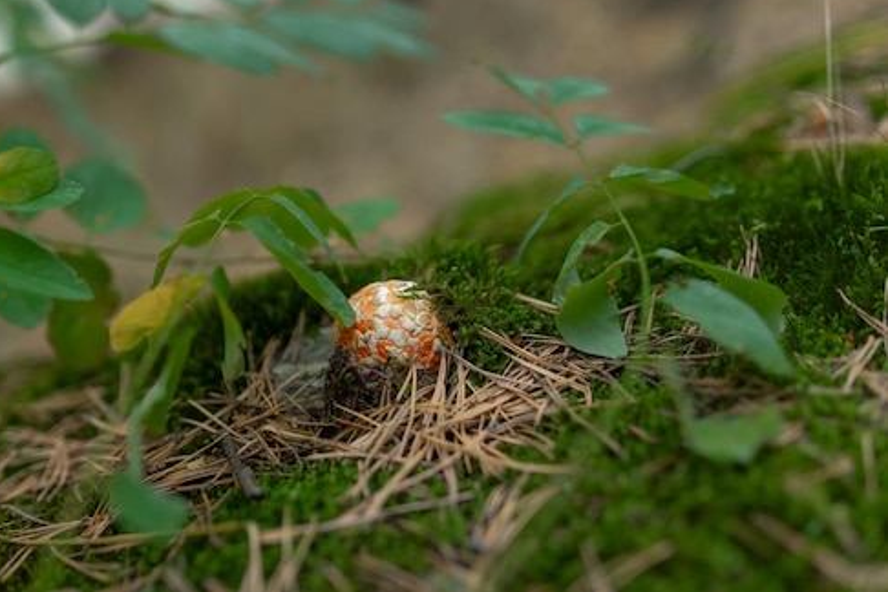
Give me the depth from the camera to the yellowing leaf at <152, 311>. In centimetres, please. 36.1
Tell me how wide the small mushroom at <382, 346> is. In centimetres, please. 3.6
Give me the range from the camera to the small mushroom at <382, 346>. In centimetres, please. 36.5
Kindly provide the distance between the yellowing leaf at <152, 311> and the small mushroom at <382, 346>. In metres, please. 0.076
